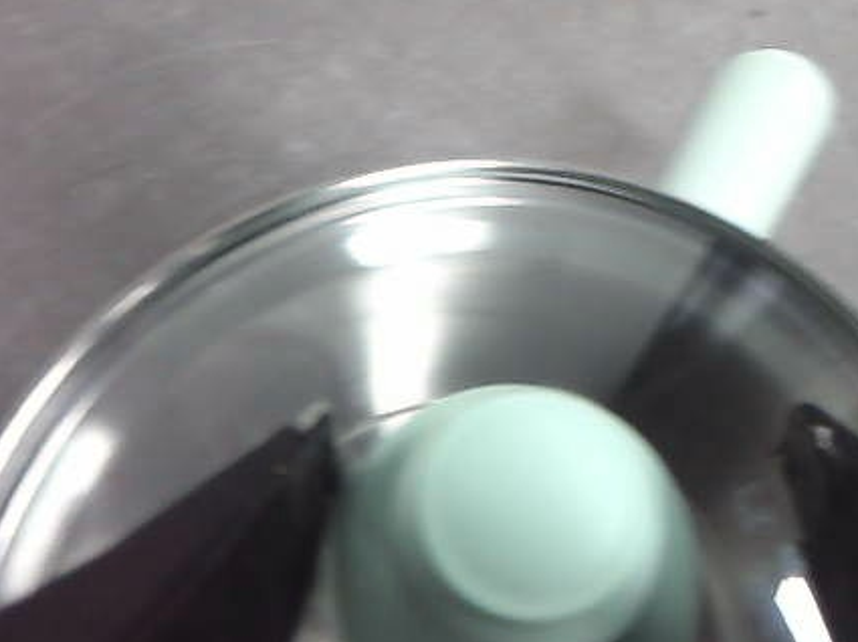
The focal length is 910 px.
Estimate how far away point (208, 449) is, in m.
0.161
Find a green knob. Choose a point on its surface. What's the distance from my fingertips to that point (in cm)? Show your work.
Where the fingertips would meet: at (567, 437), depth ~ 12.3 cm
Green knob: at (517, 529), depth ~ 10.1 cm
Forward = object depth - fingertip depth = 10.1 - 12.3 = -2.2 cm
Right of the fingertips ~ -0.6 cm
Down from the fingertips ~ 0.5 cm
Distance = sqrt(forward**2 + right**2 + down**2) = sqrt((-2.2)**2 + (-0.6)**2 + 0.5**2) = 2.3 cm
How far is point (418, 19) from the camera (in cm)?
39.8
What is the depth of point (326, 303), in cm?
17.4
